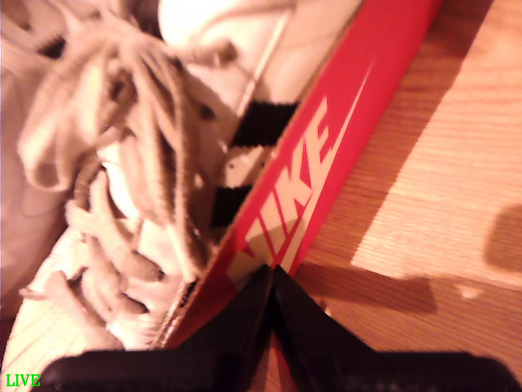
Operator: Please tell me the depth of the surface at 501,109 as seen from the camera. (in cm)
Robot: 16.2 centimetres
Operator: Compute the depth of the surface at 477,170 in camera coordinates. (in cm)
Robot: 15.9 centimetres
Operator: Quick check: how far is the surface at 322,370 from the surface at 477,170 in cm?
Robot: 13.1 centimetres
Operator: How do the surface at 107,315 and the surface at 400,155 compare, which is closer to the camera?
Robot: The surface at 107,315
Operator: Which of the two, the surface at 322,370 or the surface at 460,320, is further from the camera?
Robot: The surface at 460,320
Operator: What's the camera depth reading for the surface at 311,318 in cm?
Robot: 9.2 centimetres
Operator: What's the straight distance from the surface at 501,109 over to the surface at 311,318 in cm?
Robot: 13.3 centimetres
